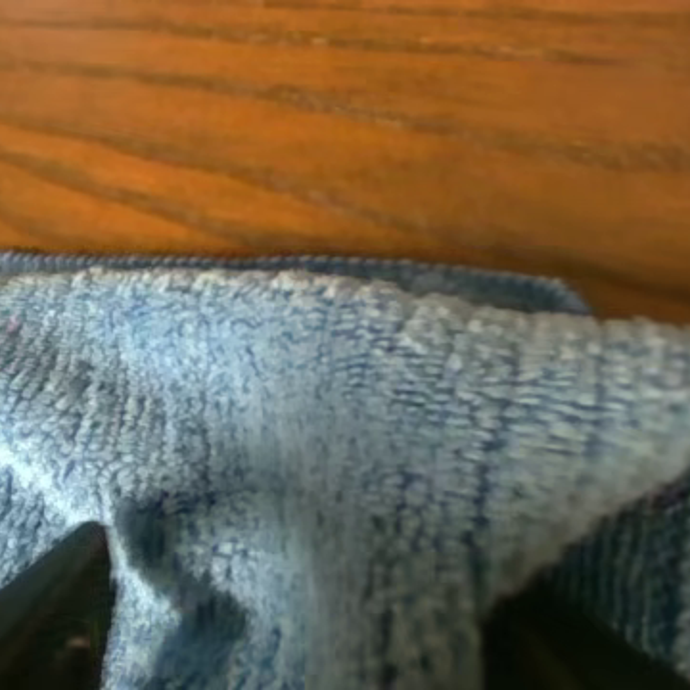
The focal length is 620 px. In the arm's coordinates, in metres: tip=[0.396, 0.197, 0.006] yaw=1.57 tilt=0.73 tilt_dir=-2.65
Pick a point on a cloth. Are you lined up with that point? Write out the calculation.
Cloth: pixel (353, 437)
Spot straight below the gripper: (277, 567)
Error right in the picture ≈ 0.014 m
Error up in the picture ≈ 0.020 m
Picture right, in the arm's axes = (cos(yaw), sin(yaw)) = (cos(1.57), sin(1.57)) = (0.001, 1.000)
Picture up, in the arm's axes = (-sin(yaw), cos(yaw)) = (-1.000, 0.001)
Move = error right · picture right + error up · picture up = 0.014 · (0.001, 1.000) + 0.020 · (-1.000, 0.001) = (-0.020, 0.014) m
New position = tip + move = (0.396, 0.197) + (-0.020, 0.014) = (0.376, 0.211) m
Length of the move = √((-0.020)² + 0.014²) = 0.024 m
Lined up (within 0.02 m)? 0.024 ≥ 0.02, so no
